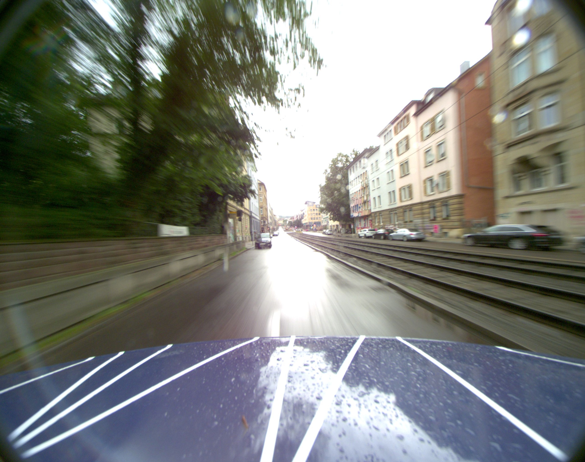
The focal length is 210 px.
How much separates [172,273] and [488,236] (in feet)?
58.3

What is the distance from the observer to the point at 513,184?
1545cm

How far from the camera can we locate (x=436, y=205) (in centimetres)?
2354

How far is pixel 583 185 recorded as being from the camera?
38.7 ft

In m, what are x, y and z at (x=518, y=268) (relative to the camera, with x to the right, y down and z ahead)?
(6.60, 1.04, 6.04)

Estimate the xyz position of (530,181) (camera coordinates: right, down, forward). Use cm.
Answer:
(1664, -365, 1443)

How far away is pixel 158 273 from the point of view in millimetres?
5644

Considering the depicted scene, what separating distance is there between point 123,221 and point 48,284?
3.25 m

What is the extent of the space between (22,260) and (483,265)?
12404mm

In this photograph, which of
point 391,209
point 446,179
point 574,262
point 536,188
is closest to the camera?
point 574,262

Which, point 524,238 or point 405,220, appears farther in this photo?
point 405,220

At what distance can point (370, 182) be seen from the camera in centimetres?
3912

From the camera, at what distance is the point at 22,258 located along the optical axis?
13.9 ft

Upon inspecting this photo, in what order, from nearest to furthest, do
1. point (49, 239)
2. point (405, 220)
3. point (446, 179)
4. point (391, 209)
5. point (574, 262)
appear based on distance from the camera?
point (49, 239) → point (574, 262) → point (446, 179) → point (405, 220) → point (391, 209)

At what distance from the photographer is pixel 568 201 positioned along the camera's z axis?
12407 mm

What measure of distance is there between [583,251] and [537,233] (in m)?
1.84

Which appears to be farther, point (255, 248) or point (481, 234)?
point (255, 248)

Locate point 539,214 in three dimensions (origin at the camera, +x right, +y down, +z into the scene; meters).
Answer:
(16.63, -1.29, 13.92)

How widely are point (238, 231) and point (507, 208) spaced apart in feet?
82.5

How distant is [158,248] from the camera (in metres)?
8.89

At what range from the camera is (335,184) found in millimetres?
54140

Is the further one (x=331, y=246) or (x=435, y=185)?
(x=435, y=185)

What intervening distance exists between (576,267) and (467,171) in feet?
59.5
